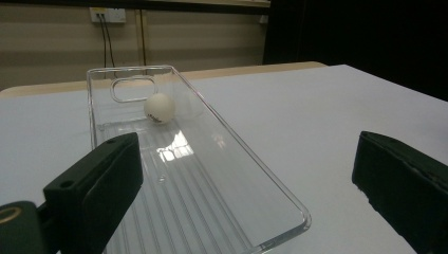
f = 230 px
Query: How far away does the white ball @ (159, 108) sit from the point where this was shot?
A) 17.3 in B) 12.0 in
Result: B) 12.0 in
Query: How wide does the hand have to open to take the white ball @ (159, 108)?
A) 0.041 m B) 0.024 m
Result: A) 0.041 m
